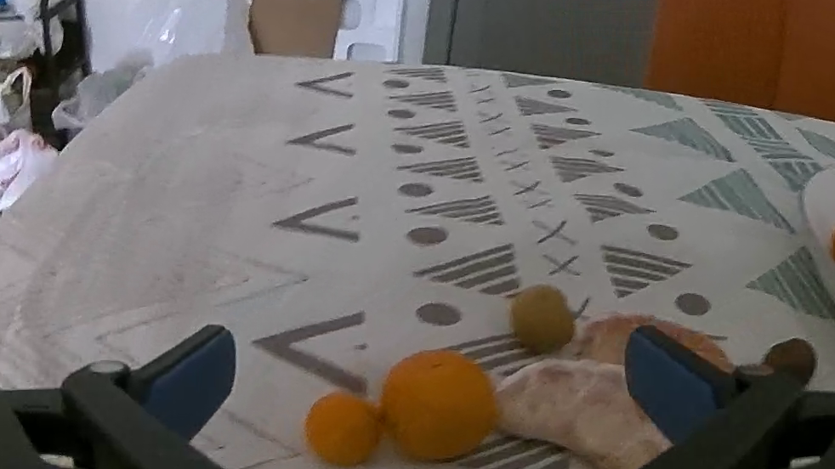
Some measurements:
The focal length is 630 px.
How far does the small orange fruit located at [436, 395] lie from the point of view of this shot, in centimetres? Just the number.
19.2

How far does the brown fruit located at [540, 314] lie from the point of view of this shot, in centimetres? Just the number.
24.5

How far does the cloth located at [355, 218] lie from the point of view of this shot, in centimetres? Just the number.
30.8

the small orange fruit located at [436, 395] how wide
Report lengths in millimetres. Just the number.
37

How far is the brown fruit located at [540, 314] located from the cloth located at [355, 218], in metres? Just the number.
0.108

